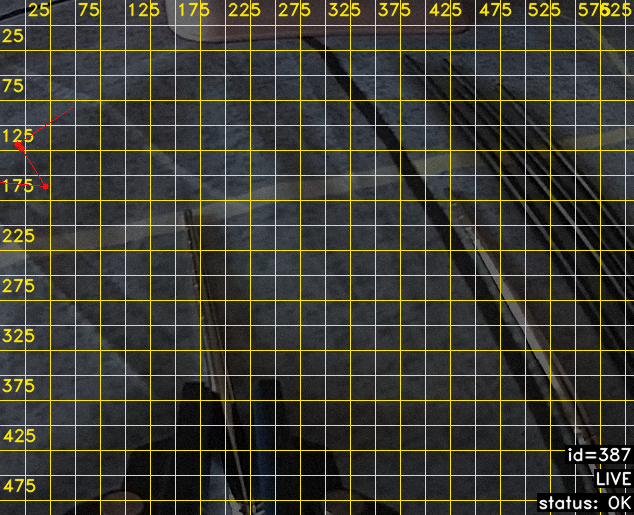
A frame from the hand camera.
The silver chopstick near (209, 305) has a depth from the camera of 14 centimetres.
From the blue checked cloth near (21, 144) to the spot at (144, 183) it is 5 centimetres.
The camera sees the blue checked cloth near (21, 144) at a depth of 16 centimetres.
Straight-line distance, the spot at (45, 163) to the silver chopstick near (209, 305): 8 centimetres.
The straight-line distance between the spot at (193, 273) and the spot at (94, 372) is 4 centimetres.
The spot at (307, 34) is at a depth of 23 centimetres.
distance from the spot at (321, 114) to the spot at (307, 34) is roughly 6 centimetres
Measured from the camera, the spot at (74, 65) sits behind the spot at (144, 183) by 3 centimetres.
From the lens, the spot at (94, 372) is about 12 centimetres away.
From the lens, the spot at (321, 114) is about 19 centimetres away.
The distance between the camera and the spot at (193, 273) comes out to 15 centimetres.
